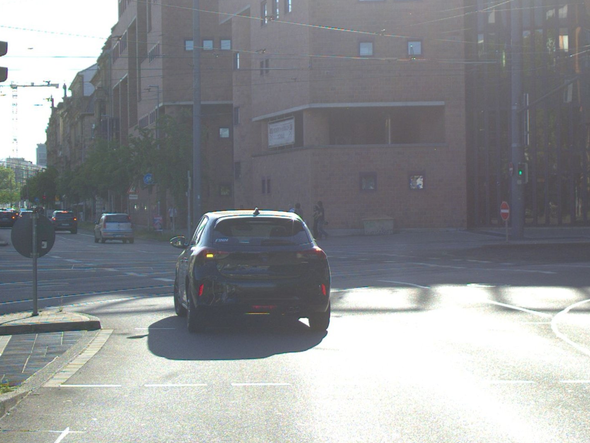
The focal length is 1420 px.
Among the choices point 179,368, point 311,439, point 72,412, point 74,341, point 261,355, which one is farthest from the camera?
point 74,341

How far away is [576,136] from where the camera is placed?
6840cm

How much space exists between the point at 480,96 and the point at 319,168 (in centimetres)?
881

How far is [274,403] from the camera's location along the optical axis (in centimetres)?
1059

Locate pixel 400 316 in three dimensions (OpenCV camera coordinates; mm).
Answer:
(1423, 1270, 19121)

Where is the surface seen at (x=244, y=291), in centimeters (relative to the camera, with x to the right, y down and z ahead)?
(-57, 79, 1613)

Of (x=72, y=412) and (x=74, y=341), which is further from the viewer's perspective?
(x=74, y=341)

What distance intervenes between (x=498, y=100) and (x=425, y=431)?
6204 centimetres

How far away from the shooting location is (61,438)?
9.03 meters

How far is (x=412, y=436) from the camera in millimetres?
9135

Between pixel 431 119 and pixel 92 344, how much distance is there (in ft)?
194

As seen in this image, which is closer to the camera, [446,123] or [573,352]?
[573,352]

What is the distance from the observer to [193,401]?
1069cm

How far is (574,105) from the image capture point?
68.6 metres

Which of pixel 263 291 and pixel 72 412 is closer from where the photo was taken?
pixel 72 412

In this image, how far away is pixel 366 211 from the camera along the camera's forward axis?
70628 millimetres

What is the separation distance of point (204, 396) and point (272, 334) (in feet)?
18.4

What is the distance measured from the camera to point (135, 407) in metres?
10.4

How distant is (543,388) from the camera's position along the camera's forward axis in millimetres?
11619

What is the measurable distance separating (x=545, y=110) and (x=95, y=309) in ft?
165

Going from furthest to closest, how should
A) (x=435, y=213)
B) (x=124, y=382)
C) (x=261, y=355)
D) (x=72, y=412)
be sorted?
1. (x=435, y=213)
2. (x=261, y=355)
3. (x=124, y=382)
4. (x=72, y=412)

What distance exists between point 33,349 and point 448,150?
56945 millimetres

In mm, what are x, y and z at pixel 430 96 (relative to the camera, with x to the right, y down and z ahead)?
(6725, -6152, 70404)
